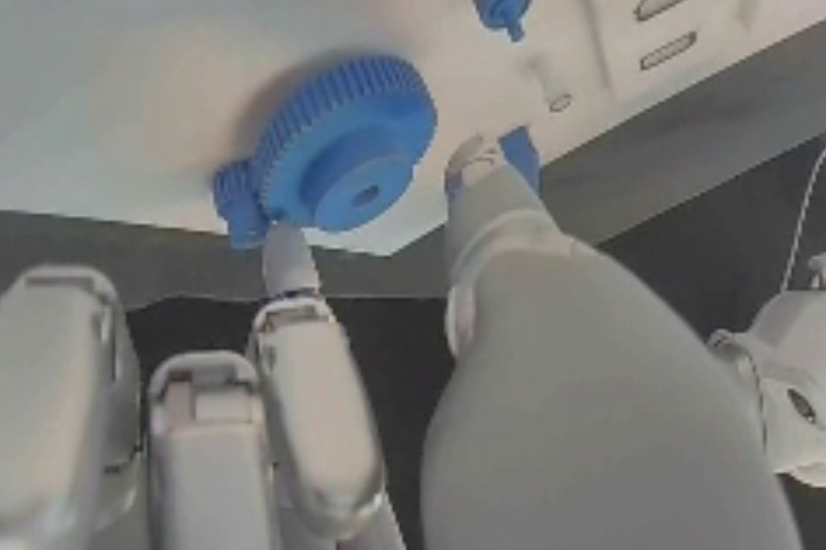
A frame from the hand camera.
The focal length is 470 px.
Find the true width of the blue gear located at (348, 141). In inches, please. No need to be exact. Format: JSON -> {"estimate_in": 2}
